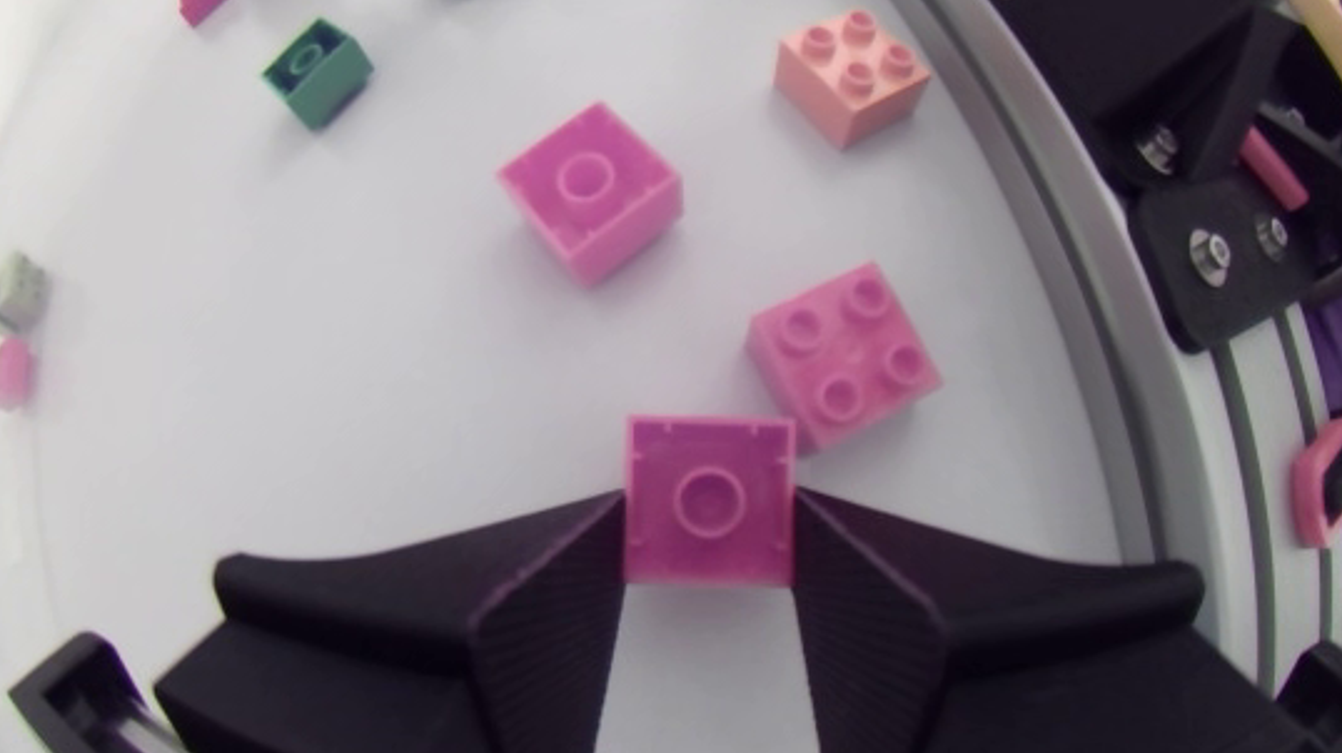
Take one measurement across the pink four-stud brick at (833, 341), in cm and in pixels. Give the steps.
Real size ≈ 3.1 cm
Edges: (809, 292), (874, 423)
Apparent size = √((874 - 809)² + (423 - 292)²) = 146 px
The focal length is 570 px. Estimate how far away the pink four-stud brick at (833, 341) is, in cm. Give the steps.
Distance = focal length · real size / apparent size = 570 · 3.1 / 146 = 12.1 cm
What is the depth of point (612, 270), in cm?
13.5
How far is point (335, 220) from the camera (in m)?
0.144
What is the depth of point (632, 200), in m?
0.125
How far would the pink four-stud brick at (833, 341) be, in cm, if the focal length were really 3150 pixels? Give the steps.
Distance = focal length · real size / apparent size = 3150 · 3.1 / 146 = 66.9 cm
